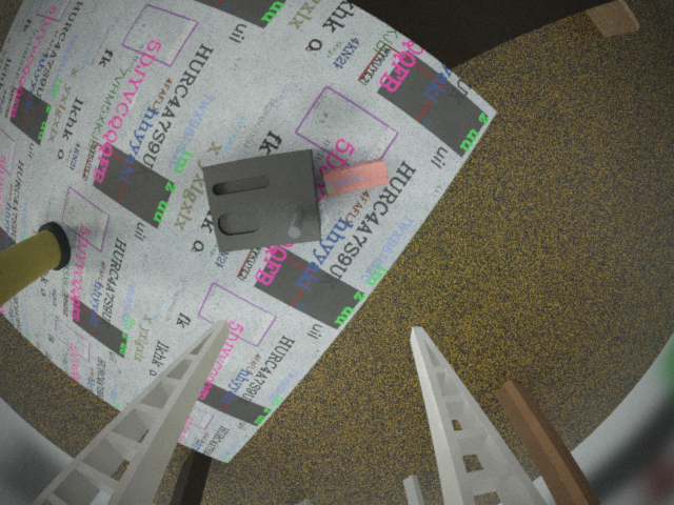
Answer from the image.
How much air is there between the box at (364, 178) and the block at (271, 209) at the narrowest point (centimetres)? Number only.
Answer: 0.9
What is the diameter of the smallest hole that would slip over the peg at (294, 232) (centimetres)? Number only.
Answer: 1.0
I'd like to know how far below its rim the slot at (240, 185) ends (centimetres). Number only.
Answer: 1.1
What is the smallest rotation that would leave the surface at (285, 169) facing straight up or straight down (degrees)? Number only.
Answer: 0
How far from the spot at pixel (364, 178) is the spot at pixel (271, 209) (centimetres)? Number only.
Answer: 11.4
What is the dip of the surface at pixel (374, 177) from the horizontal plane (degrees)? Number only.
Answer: 0
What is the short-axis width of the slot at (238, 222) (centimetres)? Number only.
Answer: 2.6
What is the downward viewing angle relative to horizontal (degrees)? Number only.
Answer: 69
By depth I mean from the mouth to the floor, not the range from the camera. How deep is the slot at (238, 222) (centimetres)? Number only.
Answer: 0.8
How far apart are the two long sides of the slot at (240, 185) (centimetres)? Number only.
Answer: 1.3
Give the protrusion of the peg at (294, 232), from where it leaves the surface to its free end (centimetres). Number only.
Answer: 6.0
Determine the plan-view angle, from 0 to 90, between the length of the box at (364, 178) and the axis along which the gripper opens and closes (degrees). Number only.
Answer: 13
